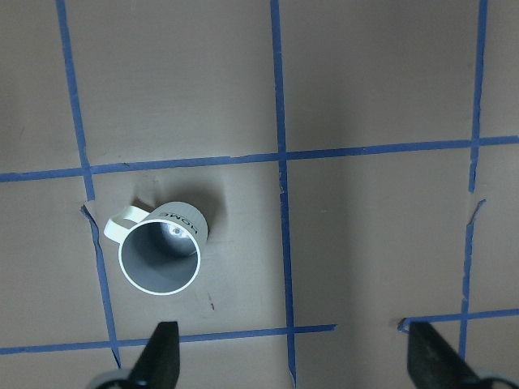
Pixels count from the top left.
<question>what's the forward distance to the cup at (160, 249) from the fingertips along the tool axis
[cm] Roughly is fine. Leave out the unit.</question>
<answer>31</answer>
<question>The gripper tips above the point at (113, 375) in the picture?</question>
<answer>yes</answer>
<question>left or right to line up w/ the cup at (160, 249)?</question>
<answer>left</answer>
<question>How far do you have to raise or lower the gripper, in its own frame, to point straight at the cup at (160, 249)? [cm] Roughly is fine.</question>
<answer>5 down</answer>
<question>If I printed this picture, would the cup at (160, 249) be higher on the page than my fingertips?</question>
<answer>yes</answer>
